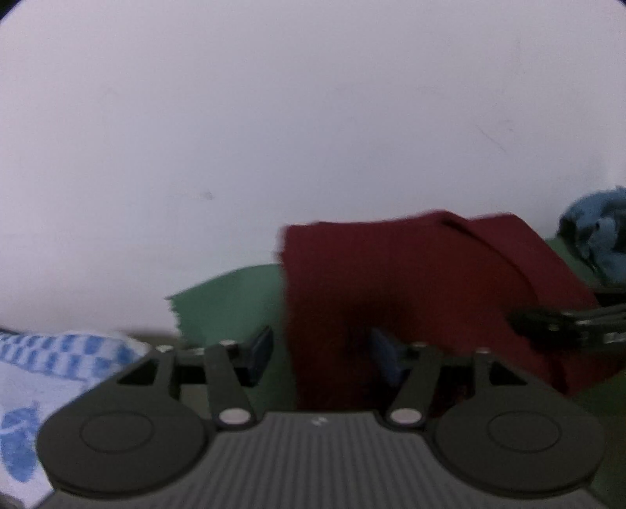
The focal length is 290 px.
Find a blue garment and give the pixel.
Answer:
(599, 235)

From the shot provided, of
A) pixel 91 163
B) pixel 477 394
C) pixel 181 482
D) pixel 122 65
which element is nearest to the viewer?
pixel 181 482

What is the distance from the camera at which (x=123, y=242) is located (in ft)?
0.73

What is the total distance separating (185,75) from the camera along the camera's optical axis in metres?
0.15

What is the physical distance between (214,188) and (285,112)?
82 mm

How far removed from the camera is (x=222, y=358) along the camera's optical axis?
8.7cm

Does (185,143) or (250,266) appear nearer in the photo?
(185,143)

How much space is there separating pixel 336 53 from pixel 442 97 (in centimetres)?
10.0

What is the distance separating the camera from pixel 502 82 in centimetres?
19.6

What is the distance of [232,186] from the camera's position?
22.1cm

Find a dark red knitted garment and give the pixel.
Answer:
(411,274)

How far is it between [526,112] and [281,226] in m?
0.28

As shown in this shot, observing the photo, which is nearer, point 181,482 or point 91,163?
point 181,482

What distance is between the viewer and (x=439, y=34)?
0.17 metres

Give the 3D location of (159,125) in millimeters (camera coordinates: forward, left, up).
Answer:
(173, 122, 100)

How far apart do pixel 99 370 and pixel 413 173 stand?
0.34 metres

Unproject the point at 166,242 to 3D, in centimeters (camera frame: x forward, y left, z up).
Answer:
(23.6, 14.3, 1.7)

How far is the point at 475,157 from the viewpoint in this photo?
0.25m

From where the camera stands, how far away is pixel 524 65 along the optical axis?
0.18m
